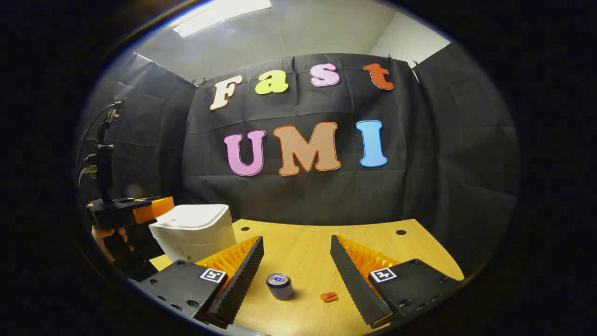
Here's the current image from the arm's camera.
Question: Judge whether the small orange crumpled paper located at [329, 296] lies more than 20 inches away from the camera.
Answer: Nope

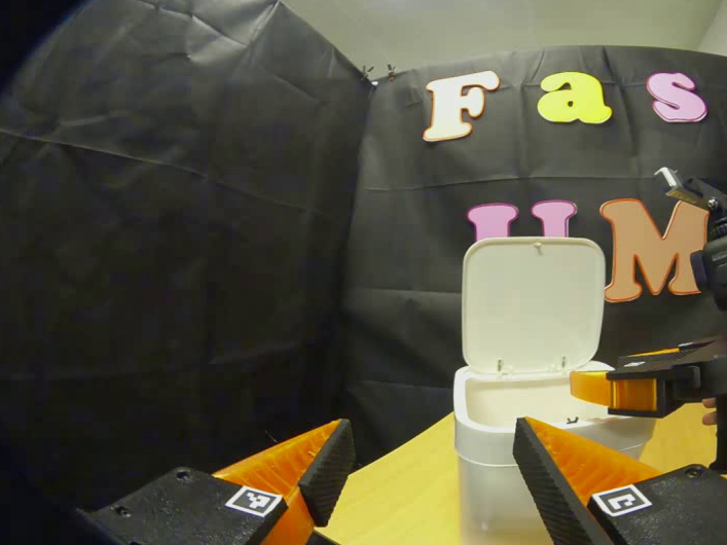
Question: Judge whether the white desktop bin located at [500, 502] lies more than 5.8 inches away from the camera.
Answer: Yep

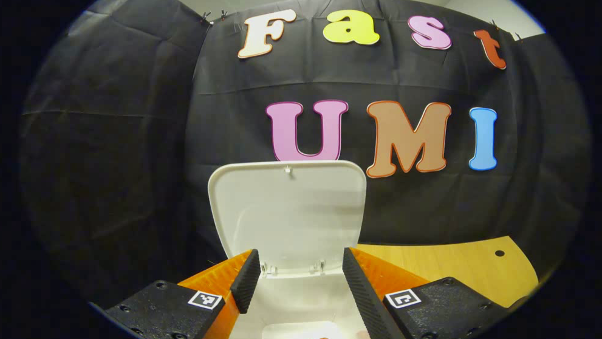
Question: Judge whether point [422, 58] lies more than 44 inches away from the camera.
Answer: Nope

